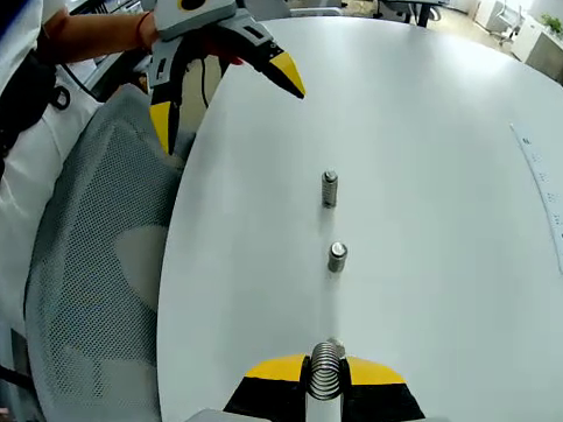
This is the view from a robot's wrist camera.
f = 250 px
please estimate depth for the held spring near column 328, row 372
3.5 in
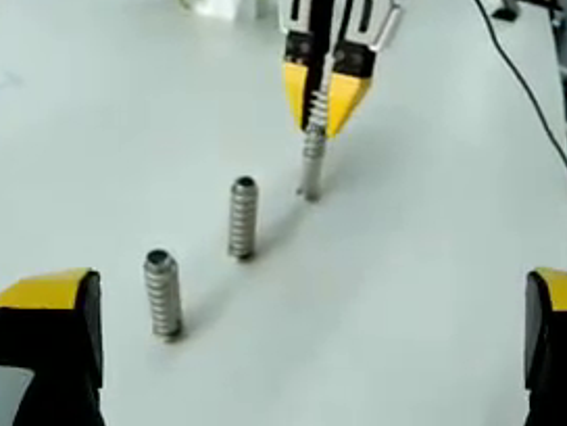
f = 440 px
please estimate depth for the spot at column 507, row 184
14.6 in
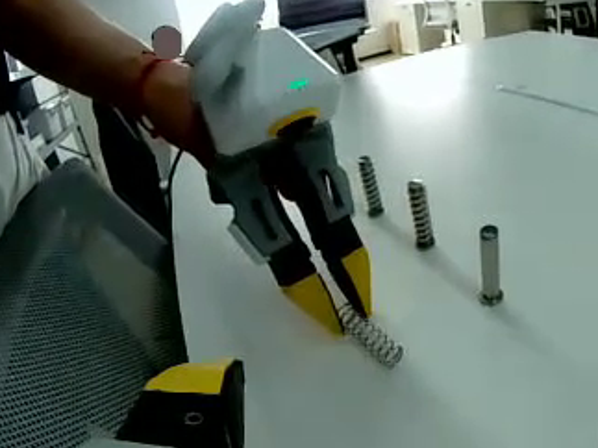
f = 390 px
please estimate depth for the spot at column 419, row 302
10.4 in
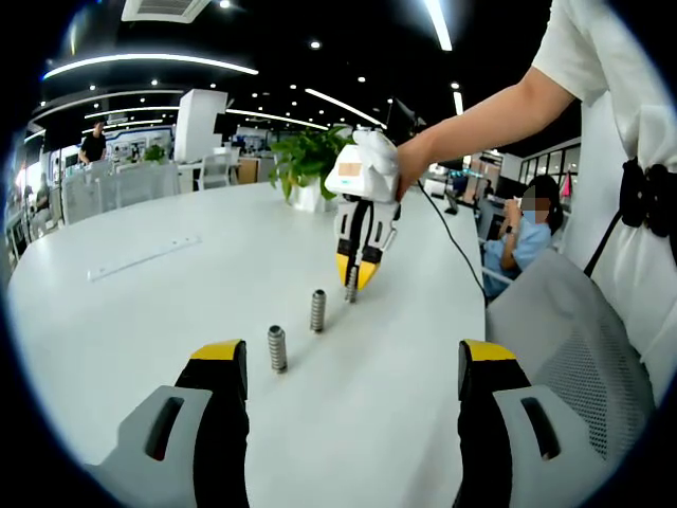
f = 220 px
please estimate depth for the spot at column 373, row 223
11.2 in
